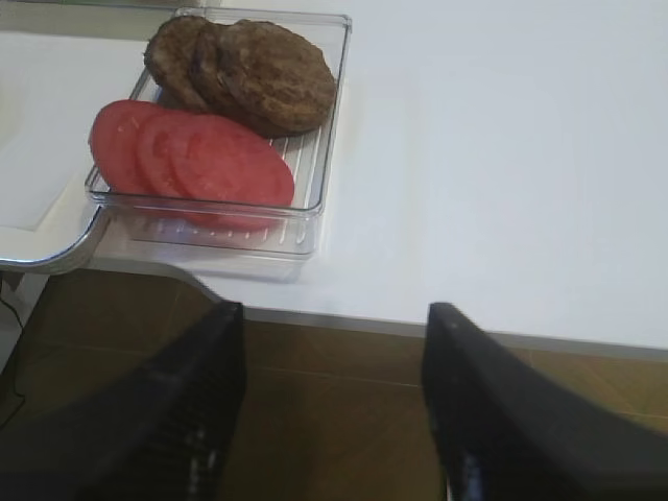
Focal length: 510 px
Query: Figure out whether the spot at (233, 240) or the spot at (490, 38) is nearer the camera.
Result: The spot at (233, 240)
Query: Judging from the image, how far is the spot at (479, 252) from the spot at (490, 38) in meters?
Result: 0.229m
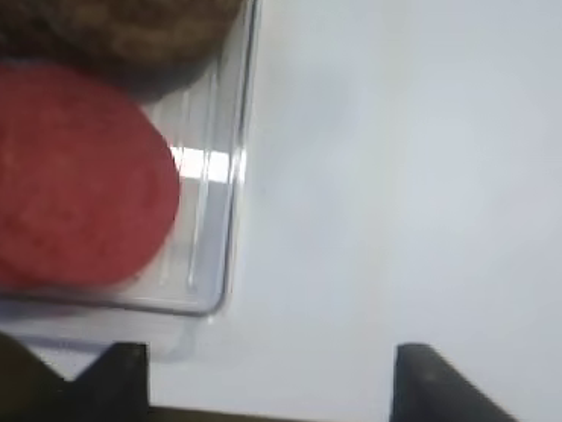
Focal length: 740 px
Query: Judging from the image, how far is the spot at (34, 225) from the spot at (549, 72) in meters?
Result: 0.211m
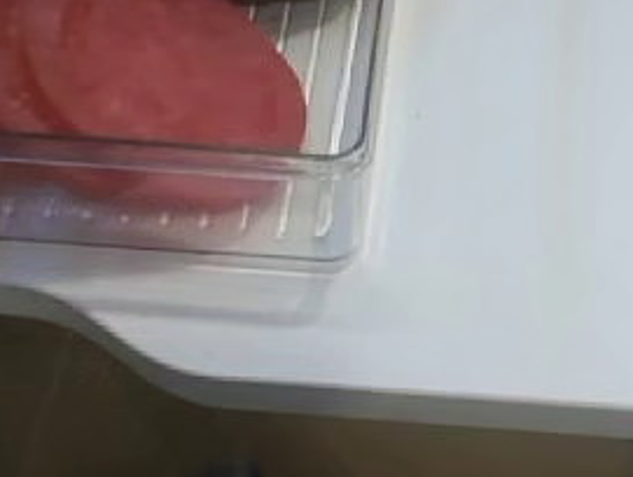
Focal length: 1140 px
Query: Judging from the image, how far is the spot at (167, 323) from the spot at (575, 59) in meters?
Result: 0.155m
